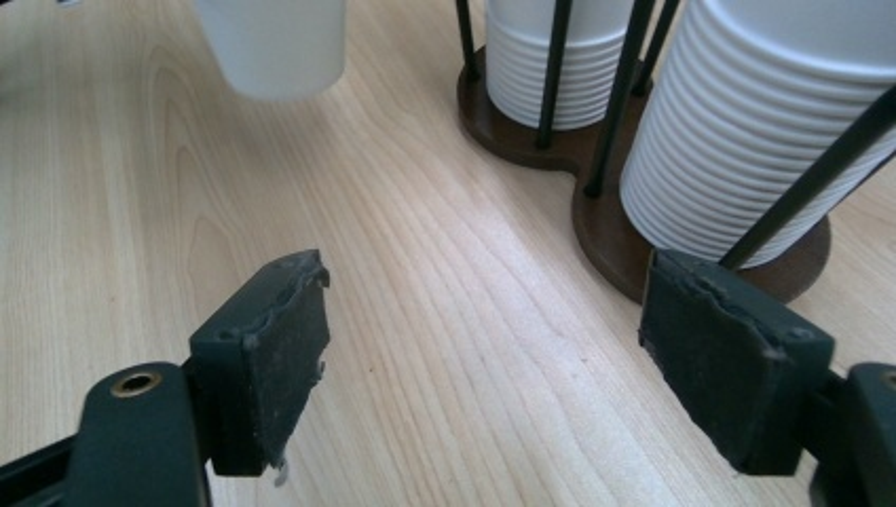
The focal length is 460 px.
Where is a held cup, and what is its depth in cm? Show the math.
Position in the image: (273, 41)
Opposite edges: (212, 50), (343, 50)
Size in the image = 343 − 212 = 131 px
Actual size ≈ 5.3 cm
Distance = focal length × actual size / size in the image = 460 × 5.3 / 131 = 18.6 cm
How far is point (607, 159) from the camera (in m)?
0.194
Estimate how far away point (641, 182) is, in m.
0.188
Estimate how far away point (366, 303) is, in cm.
20.9
